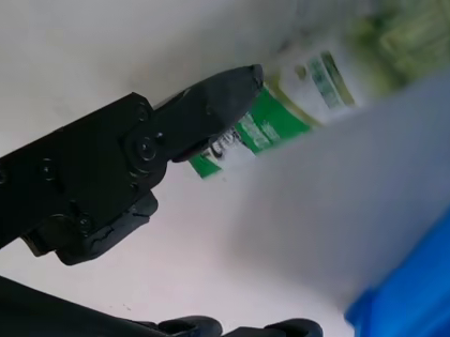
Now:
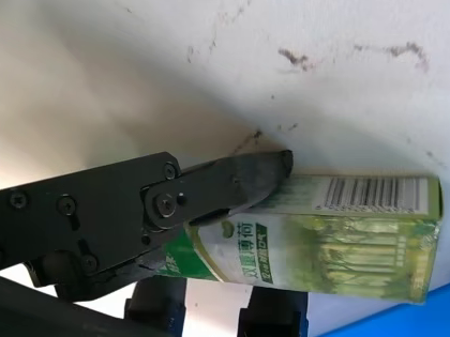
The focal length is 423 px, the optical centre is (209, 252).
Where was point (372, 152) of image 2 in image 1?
out of view
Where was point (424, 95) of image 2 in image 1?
out of view
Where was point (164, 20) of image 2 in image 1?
out of view
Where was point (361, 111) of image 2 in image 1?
out of view
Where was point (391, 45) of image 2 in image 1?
out of view
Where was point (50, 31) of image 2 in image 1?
out of view
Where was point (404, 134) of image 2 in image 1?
out of view
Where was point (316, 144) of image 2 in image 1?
out of view
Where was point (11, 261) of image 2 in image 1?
on the gripper
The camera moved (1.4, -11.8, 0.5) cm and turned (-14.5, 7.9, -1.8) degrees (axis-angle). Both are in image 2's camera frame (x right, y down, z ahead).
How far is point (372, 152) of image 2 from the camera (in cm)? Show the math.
In image 1: out of view, so can't triangulate
Depth ~ 13.1 cm
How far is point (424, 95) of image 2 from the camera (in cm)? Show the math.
In image 1: out of view, so can't triangulate
Depth ~ 11.1 cm
